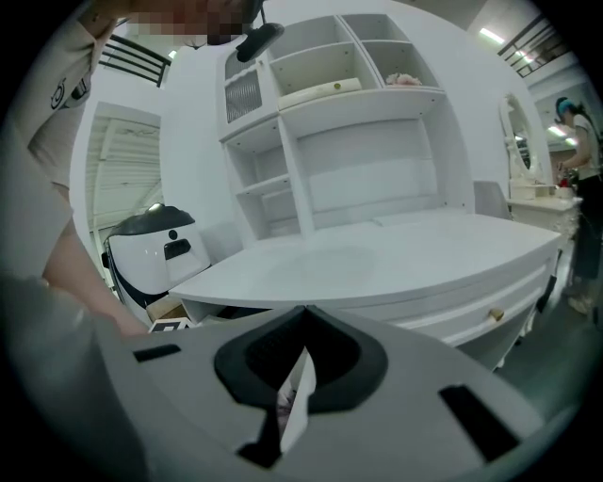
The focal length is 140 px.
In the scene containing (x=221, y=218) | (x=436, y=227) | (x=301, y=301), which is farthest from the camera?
(x=221, y=218)

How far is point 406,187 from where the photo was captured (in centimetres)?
59.3

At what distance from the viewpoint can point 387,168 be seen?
596 millimetres

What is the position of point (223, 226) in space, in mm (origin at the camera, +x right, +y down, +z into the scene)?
(-565, -82, 918)

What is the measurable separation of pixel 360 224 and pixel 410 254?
15.78 inches

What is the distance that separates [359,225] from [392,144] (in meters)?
0.450

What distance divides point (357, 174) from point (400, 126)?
354 millimetres

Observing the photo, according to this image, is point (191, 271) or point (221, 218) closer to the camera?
point (191, 271)

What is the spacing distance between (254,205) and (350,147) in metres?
0.562

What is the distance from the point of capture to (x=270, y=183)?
52.0 cm

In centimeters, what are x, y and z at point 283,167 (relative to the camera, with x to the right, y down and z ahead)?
(-11.3, -37.8, 70.6)

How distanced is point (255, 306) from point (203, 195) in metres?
1.058

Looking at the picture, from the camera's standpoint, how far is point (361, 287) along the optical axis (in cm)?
18.0

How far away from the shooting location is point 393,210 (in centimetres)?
63.4

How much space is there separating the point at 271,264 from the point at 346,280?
20.8 centimetres

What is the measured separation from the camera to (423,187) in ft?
1.863

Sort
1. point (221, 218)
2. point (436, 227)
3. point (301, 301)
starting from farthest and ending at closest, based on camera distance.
1. point (221, 218)
2. point (436, 227)
3. point (301, 301)

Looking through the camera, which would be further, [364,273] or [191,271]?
[191,271]

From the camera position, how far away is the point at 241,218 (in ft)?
1.923

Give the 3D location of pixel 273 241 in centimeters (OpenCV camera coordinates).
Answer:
(-13.8, 1.5, 62.9)

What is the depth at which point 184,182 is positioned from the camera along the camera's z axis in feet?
3.049

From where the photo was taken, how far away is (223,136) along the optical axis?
1.592 feet

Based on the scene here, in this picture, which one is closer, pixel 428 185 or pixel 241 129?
pixel 241 129
